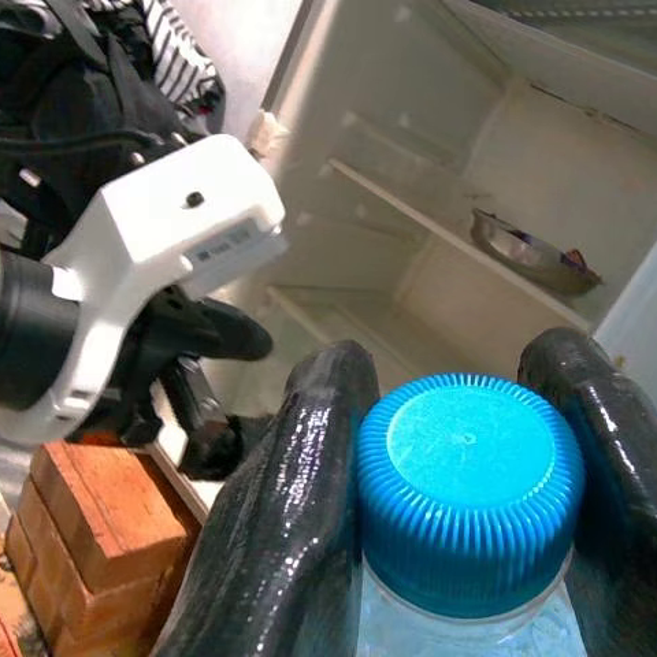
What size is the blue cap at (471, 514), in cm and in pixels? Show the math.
Physical span ≈ 3.1 cm
Edge pixels: (471, 375), (471, 617)
Span in pixels = 617 - 375 = 242 px
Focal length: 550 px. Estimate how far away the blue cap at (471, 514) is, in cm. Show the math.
Distance = focal length * physical span / span in pixels = 550 * 3.1 / 242 = 7.0 cm
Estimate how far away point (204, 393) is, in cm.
20.8
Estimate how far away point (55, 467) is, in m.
0.672
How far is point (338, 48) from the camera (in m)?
0.591
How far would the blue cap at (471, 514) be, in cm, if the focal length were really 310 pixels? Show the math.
Distance = focal length * physical span / span in pixels = 310 * 3.1 / 242 = 4.0 cm
